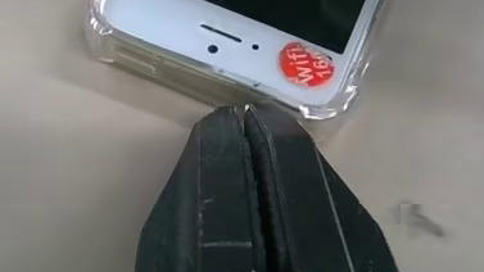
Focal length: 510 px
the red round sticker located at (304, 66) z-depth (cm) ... 10.5
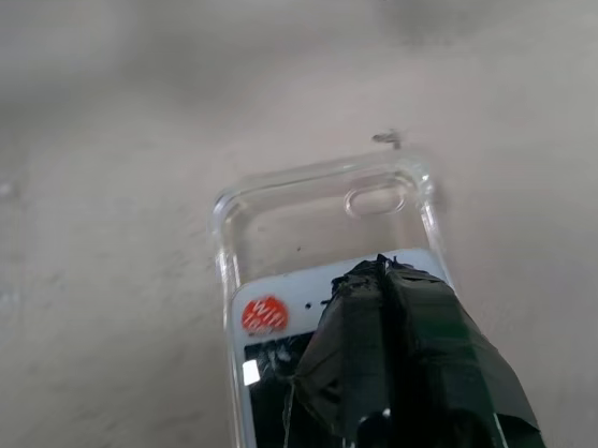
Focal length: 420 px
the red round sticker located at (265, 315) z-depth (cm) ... 9.6
